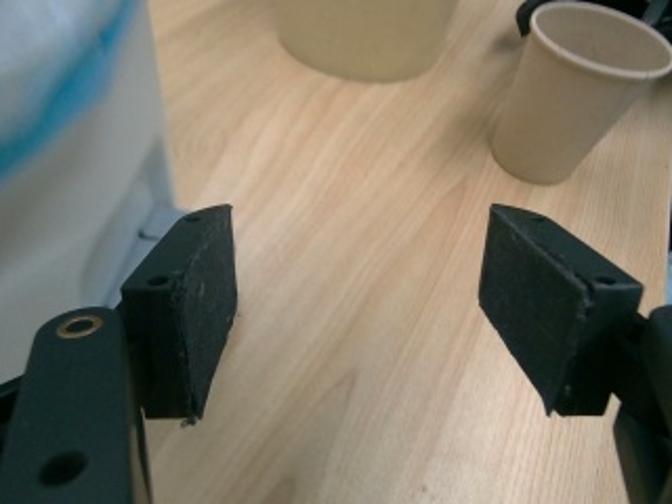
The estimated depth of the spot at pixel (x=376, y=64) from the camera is 12.6 in.
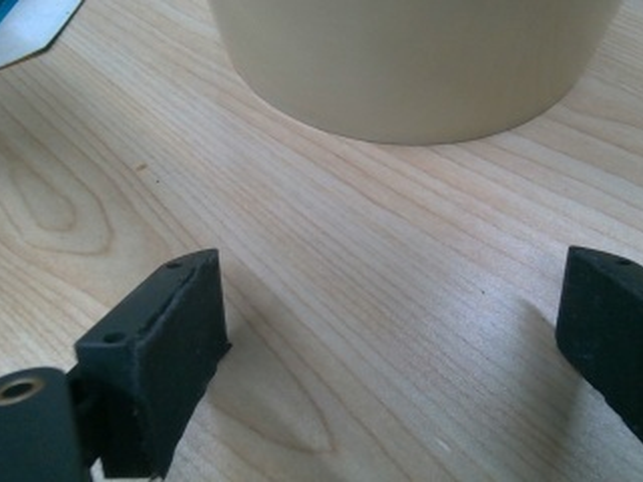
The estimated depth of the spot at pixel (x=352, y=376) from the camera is 3.9 in.
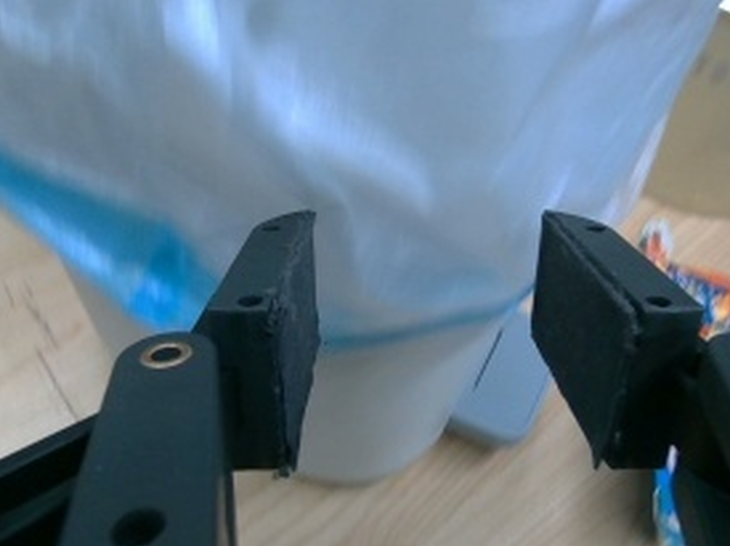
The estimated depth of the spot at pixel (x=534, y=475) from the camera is 9.9 in.
